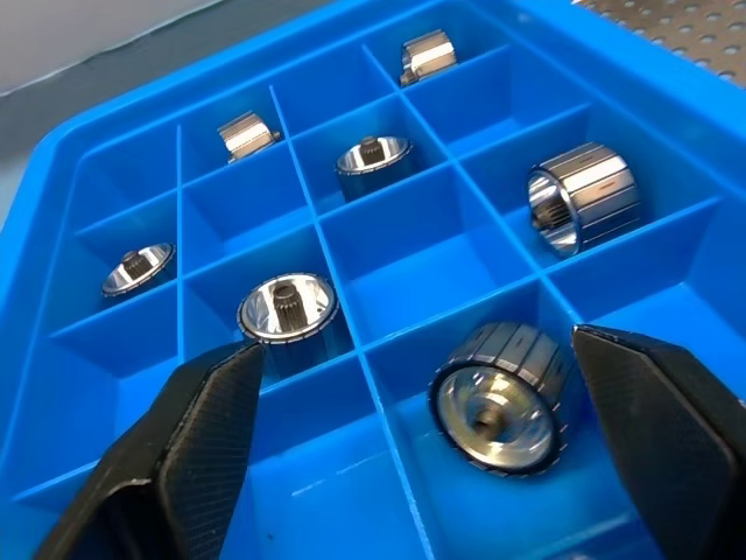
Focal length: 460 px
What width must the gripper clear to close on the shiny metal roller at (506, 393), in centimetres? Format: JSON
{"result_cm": 3.6}
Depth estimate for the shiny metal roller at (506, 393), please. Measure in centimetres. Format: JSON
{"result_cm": 12.0}
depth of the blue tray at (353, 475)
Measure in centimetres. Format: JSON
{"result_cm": 14.1}
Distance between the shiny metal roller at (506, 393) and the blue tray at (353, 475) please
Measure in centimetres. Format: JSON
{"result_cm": 5.5}
